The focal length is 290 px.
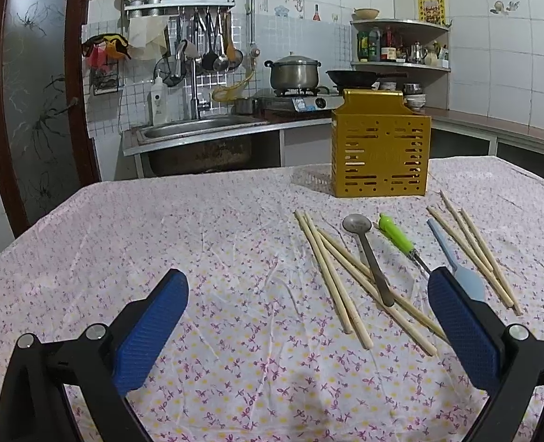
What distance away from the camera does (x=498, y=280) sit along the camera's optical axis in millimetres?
224

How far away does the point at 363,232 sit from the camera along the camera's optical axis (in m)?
0.333

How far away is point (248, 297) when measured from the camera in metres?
0.255

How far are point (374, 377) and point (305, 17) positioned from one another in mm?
1970

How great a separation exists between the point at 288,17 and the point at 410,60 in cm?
90.2

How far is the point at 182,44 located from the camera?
42.22 inches

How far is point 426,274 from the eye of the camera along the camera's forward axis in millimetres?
254

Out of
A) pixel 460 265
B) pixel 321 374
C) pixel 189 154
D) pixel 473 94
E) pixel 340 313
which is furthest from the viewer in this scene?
pixel 473 94

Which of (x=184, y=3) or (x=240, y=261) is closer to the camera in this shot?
(x=240, y=261)

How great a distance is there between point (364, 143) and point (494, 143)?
3.947 ft

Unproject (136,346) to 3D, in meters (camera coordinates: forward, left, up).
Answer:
(0.075, 0.041, -0.038)

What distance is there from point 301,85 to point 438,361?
1366mm

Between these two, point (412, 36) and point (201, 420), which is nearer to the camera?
point (201, 420)

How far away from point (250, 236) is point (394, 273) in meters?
0.172

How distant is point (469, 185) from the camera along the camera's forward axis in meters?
0.441

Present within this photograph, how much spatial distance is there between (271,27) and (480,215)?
164.3 centimetres

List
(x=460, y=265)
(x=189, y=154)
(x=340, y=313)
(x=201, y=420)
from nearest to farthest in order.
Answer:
(x=201, y=420) → (x=340, y=313) → (x=460, y=265) → (x=189, y=154)

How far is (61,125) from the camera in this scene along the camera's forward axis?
1.154 meters

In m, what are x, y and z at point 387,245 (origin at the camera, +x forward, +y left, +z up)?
(0.304, -0.126, -0.029)

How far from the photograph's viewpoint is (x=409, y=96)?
1.772 metres

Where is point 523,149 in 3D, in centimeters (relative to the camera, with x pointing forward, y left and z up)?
(99.1, -121.1, 31.7)

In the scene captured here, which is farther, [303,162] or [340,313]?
[303,162]

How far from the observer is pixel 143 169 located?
3.125 ft
